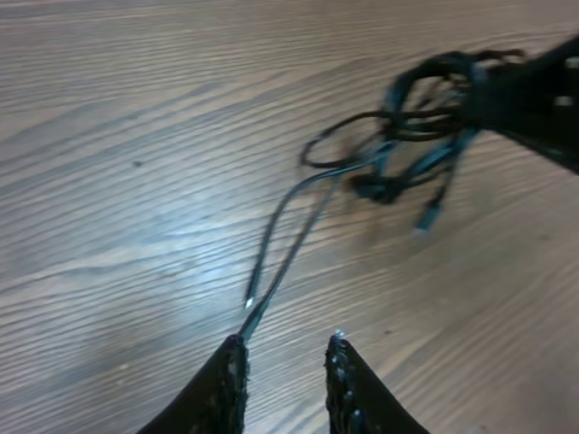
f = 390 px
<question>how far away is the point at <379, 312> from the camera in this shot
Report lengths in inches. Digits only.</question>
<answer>14.0</answer>
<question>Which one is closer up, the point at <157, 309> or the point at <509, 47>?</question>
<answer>point at <157, 309></answer>
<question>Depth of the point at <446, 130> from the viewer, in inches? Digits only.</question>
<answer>11.8</answer>
